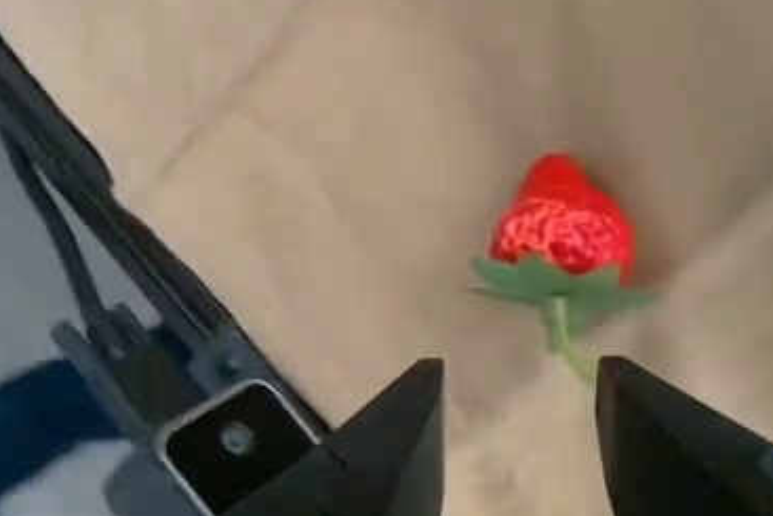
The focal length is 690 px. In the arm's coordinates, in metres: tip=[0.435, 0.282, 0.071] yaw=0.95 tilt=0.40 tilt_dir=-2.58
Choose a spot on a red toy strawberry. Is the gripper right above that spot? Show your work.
Red toy strawberry: at (557, 268)
Going straight down, the gripper lands at: (597, 299)
Error right in the image ≈ -0.009 m
Error up in the image ≈ 0.009 m
Image right, in the arm's axes = (cos(yaw), sin(yaw)) = (cos(0.95), sin(0.95)) = (0.582, 0.813)
Image up, in the arm's axes = (-sin(yaw), cos(yaw)) = (-0.813, 0.582)
Move = error right × image right + error up × image up = -0.009 × (0.582, 0.813) + 0.009 × (-0.813, 0.582) = (-0.013, -0.002) m
Target = tip + move = (0.435, 0.282) + (-0.013, -0.002) = (0.422, 0.280) m
Distance to move = √((-0.013)² + (-0.002)²) = 0.013 m
Lined up (within 0.02 m)? 0.013 < 0.02, so yes
